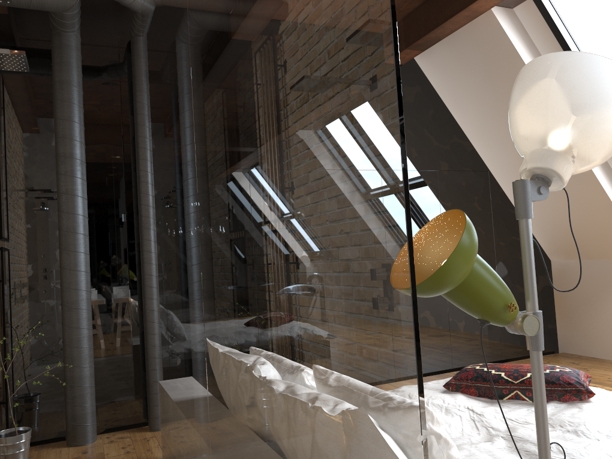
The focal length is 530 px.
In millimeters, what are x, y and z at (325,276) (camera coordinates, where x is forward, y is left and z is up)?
(1033, -38, -92)

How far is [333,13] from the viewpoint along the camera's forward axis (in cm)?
96

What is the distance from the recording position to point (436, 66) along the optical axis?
17.1ft

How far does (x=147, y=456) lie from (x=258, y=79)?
2900mm

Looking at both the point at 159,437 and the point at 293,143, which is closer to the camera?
the point at 293,143

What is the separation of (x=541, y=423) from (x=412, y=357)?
0.42m

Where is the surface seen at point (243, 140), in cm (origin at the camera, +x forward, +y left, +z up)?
(149, 18, 25)

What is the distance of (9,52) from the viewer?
6.78 ft

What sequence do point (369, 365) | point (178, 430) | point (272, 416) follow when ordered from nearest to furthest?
point (369, 365)
point (272, 416)
point (178, 430)

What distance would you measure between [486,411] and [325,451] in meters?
1.85

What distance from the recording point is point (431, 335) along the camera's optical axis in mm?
5211

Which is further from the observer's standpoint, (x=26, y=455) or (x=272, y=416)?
(x=26, y=455)

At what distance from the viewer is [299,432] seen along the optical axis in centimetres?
119

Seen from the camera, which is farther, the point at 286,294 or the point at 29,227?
the point at 29,227

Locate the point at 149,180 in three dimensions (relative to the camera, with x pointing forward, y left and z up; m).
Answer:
(3.35, 0.98, 0.31)

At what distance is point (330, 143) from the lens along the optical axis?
0.99 meters

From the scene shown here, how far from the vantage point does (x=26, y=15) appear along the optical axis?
13.1ft

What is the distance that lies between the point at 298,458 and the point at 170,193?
5.69 ft

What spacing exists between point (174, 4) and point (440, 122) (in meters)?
3.66

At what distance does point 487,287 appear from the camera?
945 mm

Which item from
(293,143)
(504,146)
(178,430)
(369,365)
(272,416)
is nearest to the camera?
(369,365)

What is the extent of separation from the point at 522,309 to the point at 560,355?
62 centimetres

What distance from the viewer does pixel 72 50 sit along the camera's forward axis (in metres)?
3.86
